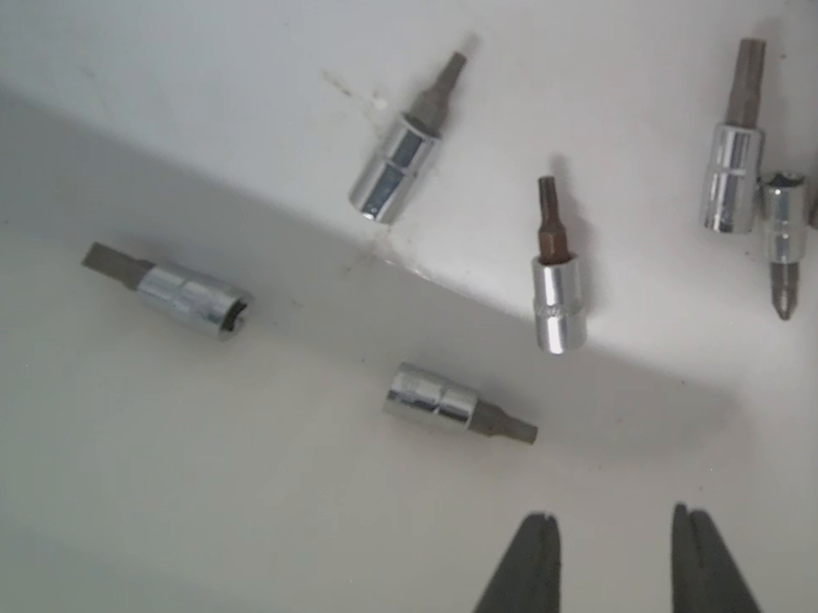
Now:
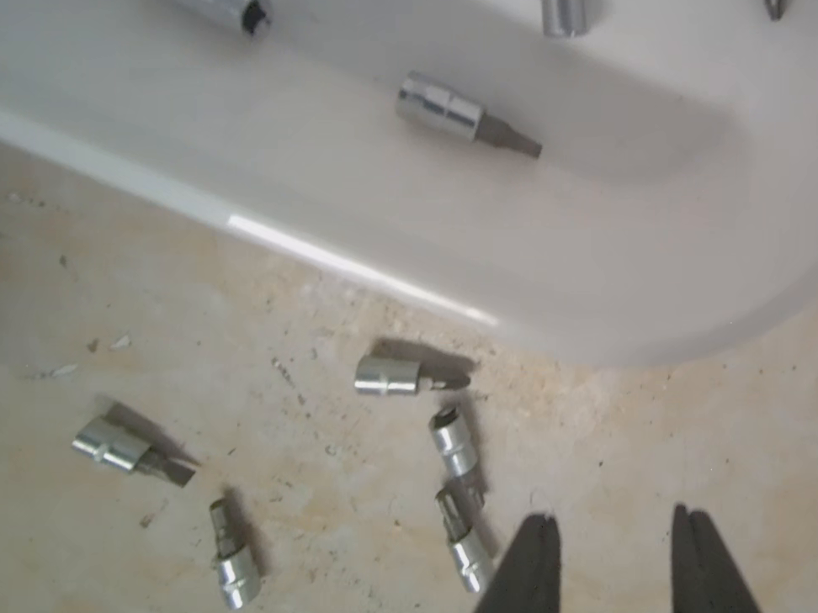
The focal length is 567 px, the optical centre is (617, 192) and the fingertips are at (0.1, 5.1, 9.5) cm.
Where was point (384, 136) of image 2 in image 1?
[368, 429]
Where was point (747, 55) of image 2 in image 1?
[753, 345]
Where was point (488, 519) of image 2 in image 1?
out of view
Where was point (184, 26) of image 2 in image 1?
[159, 332]
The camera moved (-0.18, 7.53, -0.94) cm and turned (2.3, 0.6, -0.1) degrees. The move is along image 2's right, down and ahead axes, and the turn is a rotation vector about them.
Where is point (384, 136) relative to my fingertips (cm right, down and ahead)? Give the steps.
Same point in image 1: (368, 429)
Lens distortion: small
With the camera's turn undone = (368, 429) rotated by (-2.3, -0.6, 0.1) degrees = (356, 457)
Parallax in y = 457 - 136 = 321 px
Pixels from centre = 457 - 192 = 265 px
Depth = (focal length * move down - pixels from centre * move ahead) / parallax = (567 * 7.53 - 265 * (-0.94)) / 321 = (4269.51 - (-249.1)) / 321 = 4518.61 / 321 = 14.1 cm
Right of the camera = (x - centre x) * depth / focal length = (384 - 617) * 14.1 / 567 = -5.8 cm
Down from the camera = (y - centre y) * depth / focal length = (136 - 192) * 14.1 / 567 = -1.4 cm
Offset = (right, down, depth) - fingertips = (-5.8, -1.4, 14.1) - (0.1, 5.1, 9.5) = (-5.9, -6.5, 4.6) cm
Between the fingers? no
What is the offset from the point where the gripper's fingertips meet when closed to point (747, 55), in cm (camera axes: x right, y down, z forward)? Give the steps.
Same point in image 1: (753, 345)
Lens distortion: small
With the camera's turn undone = (753, 345) rotated by (-2.3, -0.6, 0.1) degrees = (748, 370)
Parallax in y = 370 - 55 = 315 px
Pixels from centre = 370 - 192 = 178 px
Depth = (focal length * move down - pixels from centre * move ahead) / parallax = (567 * 7.53 - 178 * (-0.94)) / 315 = (4269.51 - (-167.32)) / 315 = 4436.83 / 315 = 14.1 cm
Right of the camera ~ 3.3 cm
Down from the camera ~ -3.2 cm
Offset = (right, down, depth) - fingertips = (3.3, -3.2, 14.1) - (0.1, 5.1, 9.5) = (3.2, -8.3, 4.6) cm
Between the fingers? no
